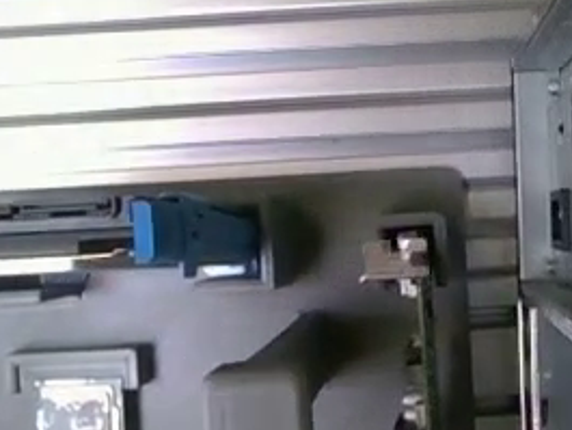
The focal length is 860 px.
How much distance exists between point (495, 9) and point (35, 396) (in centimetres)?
26.0

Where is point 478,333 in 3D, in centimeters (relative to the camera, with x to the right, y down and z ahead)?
(8.5, 5.3, 37.0)

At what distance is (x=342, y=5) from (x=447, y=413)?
0.611 ft

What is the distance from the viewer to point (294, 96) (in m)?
0.384

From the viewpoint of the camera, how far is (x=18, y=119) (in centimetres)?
40.4

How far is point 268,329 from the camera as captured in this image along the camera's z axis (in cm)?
37.7

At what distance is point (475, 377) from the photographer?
0.370 meters

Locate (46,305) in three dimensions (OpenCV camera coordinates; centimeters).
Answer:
(-10.2, 4.0, 39.1)

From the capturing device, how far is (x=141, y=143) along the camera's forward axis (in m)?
0.395

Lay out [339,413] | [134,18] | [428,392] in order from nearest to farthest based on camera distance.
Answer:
1. [428,392]
2. [339,413]
3. [134,18]

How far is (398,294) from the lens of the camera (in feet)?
1.213

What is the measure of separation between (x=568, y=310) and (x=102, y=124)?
0.764ft

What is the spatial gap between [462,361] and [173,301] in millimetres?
129

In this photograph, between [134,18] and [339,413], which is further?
[134,18]

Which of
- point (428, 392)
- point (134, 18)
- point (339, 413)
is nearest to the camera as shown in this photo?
point (428, 392)

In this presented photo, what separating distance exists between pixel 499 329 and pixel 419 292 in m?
0.092

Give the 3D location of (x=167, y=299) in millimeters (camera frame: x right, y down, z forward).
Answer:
(-50, 37, 383)

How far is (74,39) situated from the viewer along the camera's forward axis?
40.0 cm

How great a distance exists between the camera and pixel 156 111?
1.291 ft

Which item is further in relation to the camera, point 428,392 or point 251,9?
point 251,9

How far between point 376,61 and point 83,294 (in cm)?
16.4

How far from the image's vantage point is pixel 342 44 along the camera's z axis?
38.0 cm

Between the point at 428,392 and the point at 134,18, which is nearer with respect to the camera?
the point at 428,392
